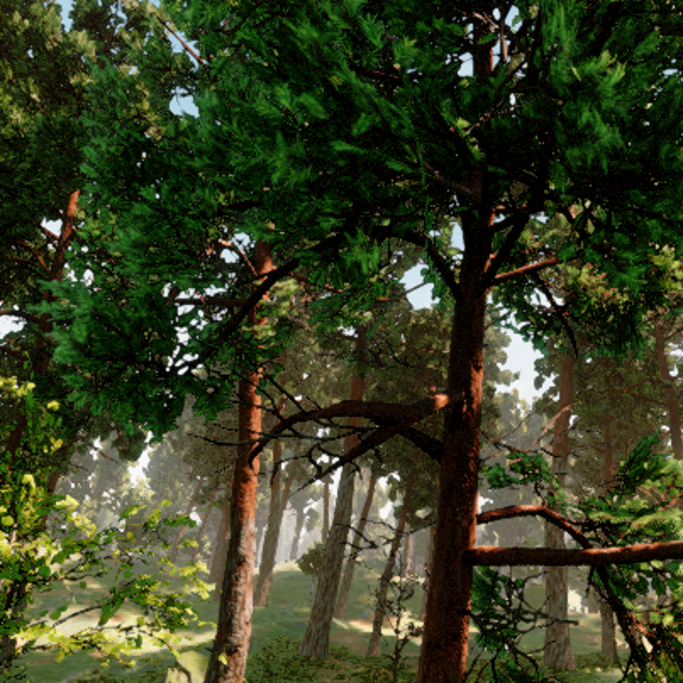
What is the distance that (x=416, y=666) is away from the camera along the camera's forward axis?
2631cm

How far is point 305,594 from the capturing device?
55571mm

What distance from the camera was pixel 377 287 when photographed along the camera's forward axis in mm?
3880

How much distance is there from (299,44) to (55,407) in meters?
16.1

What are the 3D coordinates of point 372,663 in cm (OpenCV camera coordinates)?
(155, 1621, 2684)

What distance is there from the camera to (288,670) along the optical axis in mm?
25035

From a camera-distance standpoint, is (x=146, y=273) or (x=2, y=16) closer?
(x=146, y=273)

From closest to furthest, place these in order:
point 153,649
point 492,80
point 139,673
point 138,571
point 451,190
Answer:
point 451,190, point 492,80, point 139,673, point 153,649, point 138,571

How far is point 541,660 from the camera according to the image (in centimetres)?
3128

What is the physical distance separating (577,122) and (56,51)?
30197 mm

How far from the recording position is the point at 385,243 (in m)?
7.26

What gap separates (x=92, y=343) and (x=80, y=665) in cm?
3952

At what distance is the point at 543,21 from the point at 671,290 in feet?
21.3

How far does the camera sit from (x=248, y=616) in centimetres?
1404

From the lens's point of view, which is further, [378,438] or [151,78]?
[151,78]

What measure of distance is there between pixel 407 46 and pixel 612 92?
887 mm

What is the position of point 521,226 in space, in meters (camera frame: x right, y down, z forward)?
(1.82, -1.16, 5.47)

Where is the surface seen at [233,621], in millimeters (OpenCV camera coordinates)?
(-2782, 7214, 13840)

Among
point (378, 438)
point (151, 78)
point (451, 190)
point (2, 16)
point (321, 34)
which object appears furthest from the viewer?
point (2, 16)

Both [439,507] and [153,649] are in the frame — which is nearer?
[439,507]

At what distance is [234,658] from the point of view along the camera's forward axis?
44.5 feet

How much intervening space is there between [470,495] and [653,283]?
429cm

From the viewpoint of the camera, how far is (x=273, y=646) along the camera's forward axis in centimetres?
3316
